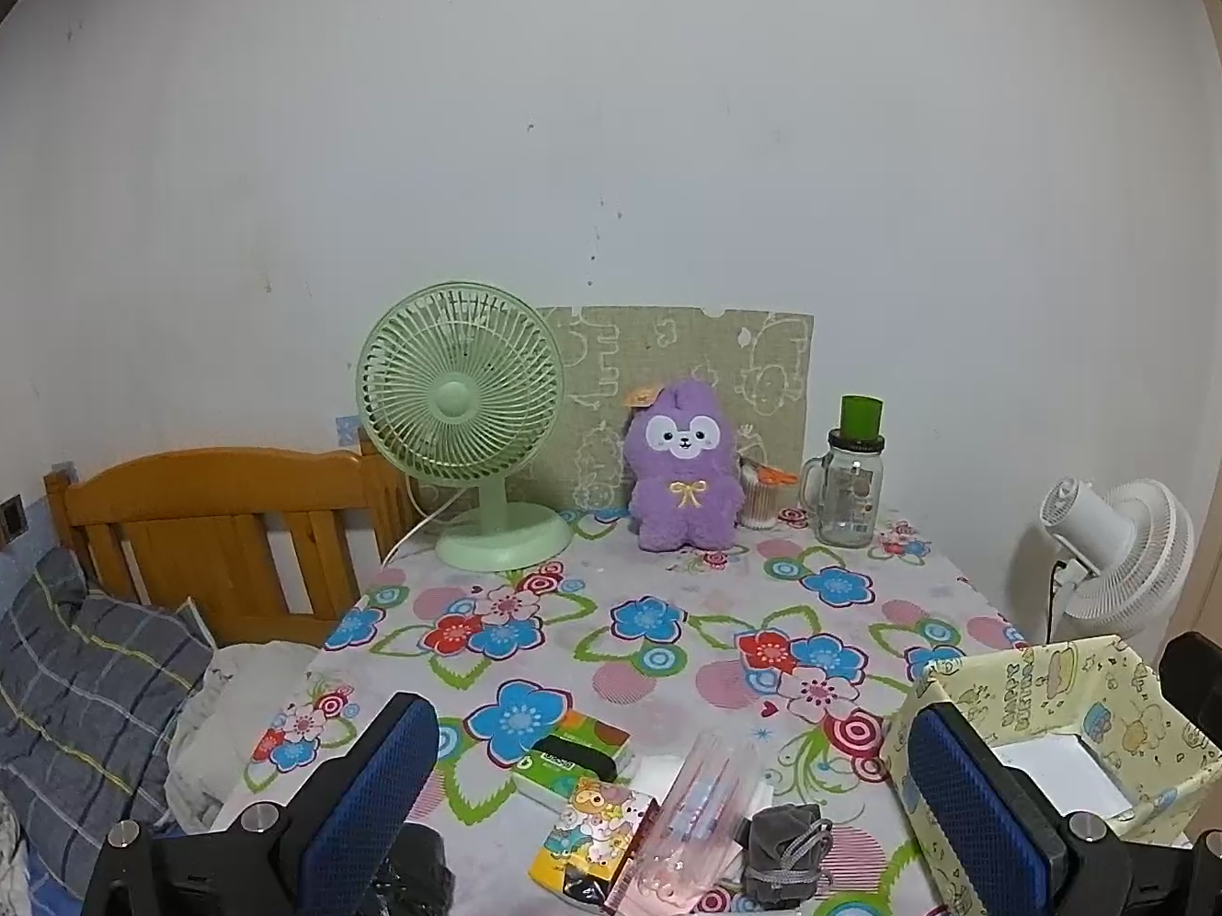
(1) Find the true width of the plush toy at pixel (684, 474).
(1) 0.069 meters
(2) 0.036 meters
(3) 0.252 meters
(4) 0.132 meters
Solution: (4) 0.132 meters
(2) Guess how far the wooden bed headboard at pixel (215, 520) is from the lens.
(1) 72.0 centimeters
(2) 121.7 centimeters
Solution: (1) 72.0 centimeters
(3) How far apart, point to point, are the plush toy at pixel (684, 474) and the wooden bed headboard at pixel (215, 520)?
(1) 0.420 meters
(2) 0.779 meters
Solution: (2) 0.779 meters
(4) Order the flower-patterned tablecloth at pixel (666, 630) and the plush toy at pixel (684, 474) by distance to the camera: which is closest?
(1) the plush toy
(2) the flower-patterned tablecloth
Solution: (2) the flower-patterned tablecloth
